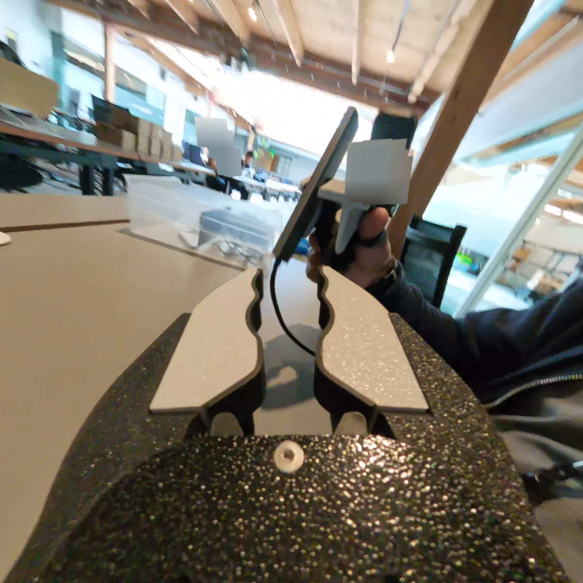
Operator: The point at <221, 447> closer than 100 millimeters to the lens? Reply YES or NO.
Robot: YES.
Operator: Of the point at <105, 216> and the point at <529, 486>, which is a longer way from the camera?
Robot: The point at <105, 216>.
Operator: Who's farther from the camera here, the point at <400, 64> or the point at <509, 107>?
Robot: The point at <400, 64>.
Operator: At what distance from the camera does the point at <445, 48> appear (millimeters)?
Robot: Around 3302 millimeters.
Operator: distance from camera to the point at <356, 544> (millimeters)?
Robot: Around 39 millimeters.
Operator: Checking: how far is the point at <221, 447> from the point at <400, 64> (millimeters)?
Robot: Around 6392 millimeters.
